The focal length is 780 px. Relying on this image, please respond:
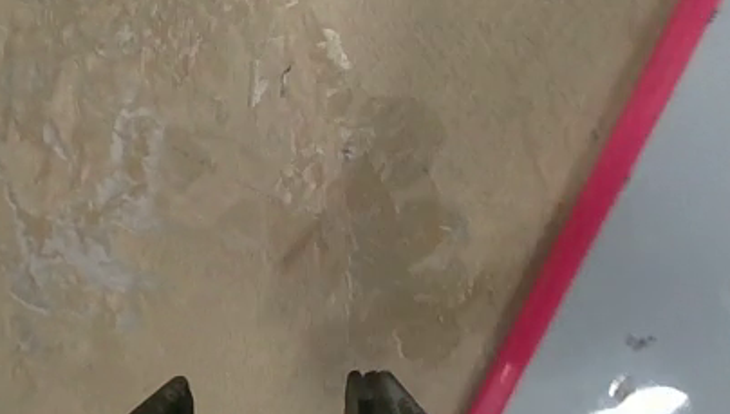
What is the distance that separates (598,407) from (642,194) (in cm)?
4.5

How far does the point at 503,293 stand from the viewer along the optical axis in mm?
158

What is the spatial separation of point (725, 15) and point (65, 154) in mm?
139

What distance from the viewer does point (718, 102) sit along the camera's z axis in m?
0.14

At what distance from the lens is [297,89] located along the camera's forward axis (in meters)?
0.16

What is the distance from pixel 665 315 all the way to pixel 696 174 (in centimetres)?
2.8

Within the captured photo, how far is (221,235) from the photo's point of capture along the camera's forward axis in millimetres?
173

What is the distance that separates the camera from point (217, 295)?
17.7 cm

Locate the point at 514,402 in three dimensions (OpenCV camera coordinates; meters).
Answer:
(0.031, 0.041, 0.163)

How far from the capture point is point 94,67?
0.17 meters

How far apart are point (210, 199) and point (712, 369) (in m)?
0.11

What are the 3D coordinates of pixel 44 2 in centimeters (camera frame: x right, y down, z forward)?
(-7.1, -4.5, 17.0)

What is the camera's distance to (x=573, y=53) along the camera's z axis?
0.14m

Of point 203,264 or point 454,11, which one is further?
point 203,264

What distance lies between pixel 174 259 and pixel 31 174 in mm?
41

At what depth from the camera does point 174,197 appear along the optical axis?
17.4 cm

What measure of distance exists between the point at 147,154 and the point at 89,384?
2.59 inches

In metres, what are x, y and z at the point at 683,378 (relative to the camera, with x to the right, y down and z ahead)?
(0.062, 0.034, 0.152)

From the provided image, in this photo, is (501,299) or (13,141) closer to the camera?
(501,299)

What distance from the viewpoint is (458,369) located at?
6.51 inches

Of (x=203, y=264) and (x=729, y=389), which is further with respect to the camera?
(x=203, y=264)
